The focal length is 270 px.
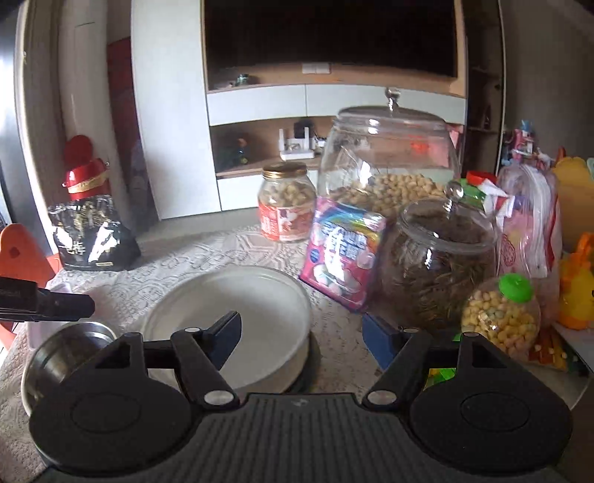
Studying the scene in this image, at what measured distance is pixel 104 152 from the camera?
51.53 inches

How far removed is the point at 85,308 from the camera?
15.9cm

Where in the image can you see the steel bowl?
(69, 346)

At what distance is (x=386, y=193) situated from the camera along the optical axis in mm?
432

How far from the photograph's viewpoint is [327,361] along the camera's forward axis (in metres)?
0.311

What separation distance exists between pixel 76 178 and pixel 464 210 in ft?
5.367

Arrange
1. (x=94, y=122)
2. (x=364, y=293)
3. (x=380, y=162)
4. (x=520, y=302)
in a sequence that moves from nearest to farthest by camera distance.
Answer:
1. (x=520, y=302)
2. (x=364, y=293)
3. (x=380, y=162)
4. (x=94, y=122)

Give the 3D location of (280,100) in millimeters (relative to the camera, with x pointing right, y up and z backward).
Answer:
(-116, 874, -1452)

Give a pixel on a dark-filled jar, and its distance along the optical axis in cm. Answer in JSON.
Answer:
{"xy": [439, 261], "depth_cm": 27.4}

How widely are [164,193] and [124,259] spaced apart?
1325 mm

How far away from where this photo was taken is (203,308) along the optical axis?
24.1cm

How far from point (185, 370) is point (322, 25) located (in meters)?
1.894

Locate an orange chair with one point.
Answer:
(19, 252)

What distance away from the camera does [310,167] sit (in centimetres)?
170.4

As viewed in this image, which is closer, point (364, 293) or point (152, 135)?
point (364, 293)

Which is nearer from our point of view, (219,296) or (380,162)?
(219,296)

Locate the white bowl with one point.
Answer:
(229, 307)

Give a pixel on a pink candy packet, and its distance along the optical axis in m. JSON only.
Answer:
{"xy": [341, 255], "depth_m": 0.395}

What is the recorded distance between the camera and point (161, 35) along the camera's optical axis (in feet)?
3.628

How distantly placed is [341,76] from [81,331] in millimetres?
1867

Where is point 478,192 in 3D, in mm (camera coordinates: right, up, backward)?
(249, 81, -324)

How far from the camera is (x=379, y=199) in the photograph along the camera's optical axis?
440 millimetres

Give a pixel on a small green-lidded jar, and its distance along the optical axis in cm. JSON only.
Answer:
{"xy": [501, 316], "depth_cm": 20.0}
